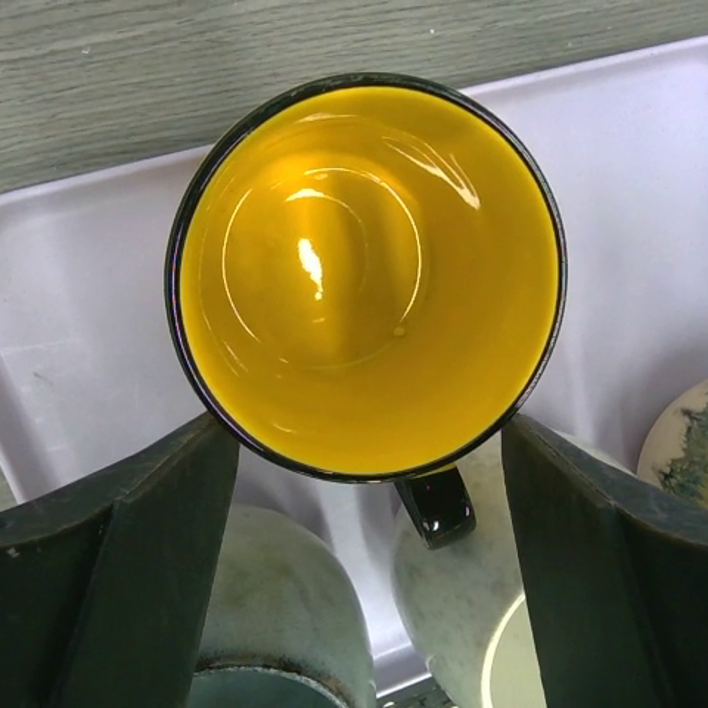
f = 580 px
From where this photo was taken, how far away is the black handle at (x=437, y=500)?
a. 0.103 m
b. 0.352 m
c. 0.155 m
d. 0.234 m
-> c. 0.155 m
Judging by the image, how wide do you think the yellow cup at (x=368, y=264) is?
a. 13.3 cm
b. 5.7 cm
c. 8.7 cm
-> c. 8.7 cm
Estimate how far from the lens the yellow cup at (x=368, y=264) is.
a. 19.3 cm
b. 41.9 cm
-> a. 19.3 cm
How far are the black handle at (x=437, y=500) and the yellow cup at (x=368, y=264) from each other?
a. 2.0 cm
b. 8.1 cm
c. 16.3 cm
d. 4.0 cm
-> b. 8.1 cm
